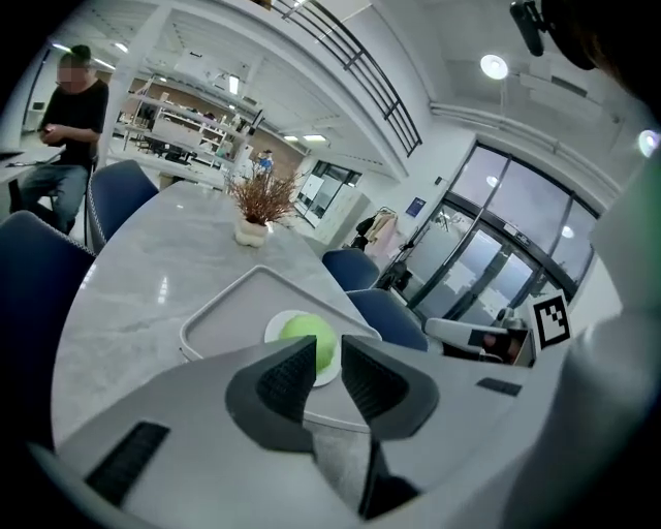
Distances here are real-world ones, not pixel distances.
Operator: How much is the distance from the spot at pixel (409, 219) to the spot at pixel (372, 254)?
Robot: approximately 1.21 m
Operator: What depth would a depth sensor at the camera report for the spot at pixel (406, 167)?
Robot: approximately 3.24 m
Operator: From the viewpoint of this shot, is the spot at pixel (418, 136) under 2 m away?
Robot: no
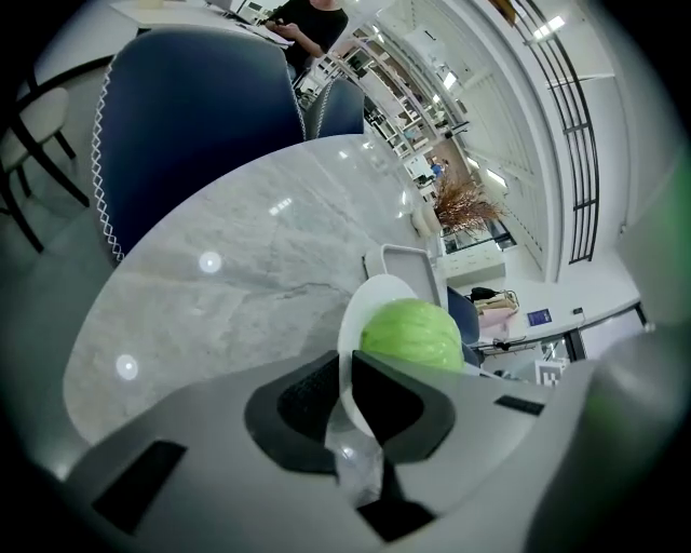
Operator: How much is the distance from the spot at pixel (292, 181) to the spot at pixel (336, 313)?
Robot: approximately 0.17 m
Operator: What depth would a depth sensor at the camera report for the spot at pixel (466, 273)?
Robot: approximately 3.30 m
Operator: From the viewpoint of this shot, is the spot at pixel (355, 133) under 1 m away?
Robot: yes
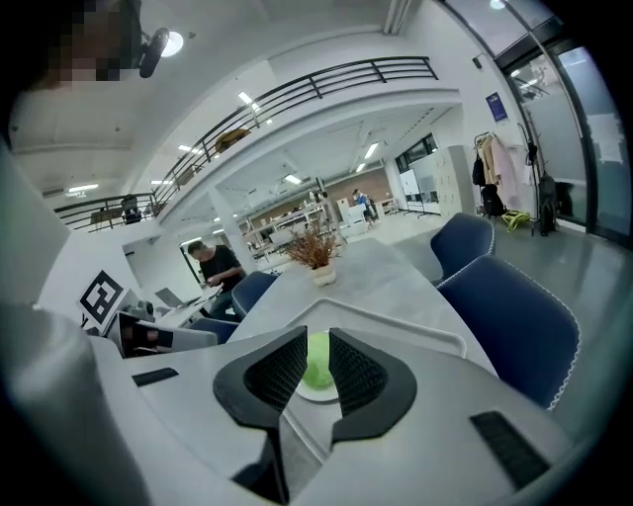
Operator: How much is the distance from the spot at pixel (267, 189) to the spot at pixel (181, 304)?
Robot: approximately 2.33 m
Operator: What depth would a depth sensor at the camera report for the spot at pixel (181, 304)?
Robot: approximately 1.04 m
Operator: From the viewpoint of this shot, is the spot at pixel (344, 185) under 2 m away?
Robot: no
